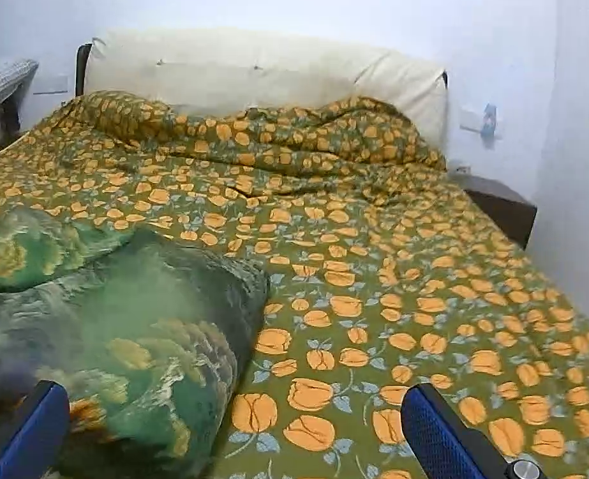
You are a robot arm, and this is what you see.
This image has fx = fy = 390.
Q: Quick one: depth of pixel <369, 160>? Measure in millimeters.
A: 1445 mm
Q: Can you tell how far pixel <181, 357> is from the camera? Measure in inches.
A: 11.9 in
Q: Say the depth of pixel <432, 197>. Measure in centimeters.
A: 124.9 cm
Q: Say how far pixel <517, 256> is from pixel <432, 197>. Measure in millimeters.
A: 449 mm
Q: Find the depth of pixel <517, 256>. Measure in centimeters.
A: 84.3 cm
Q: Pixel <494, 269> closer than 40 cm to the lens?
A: no
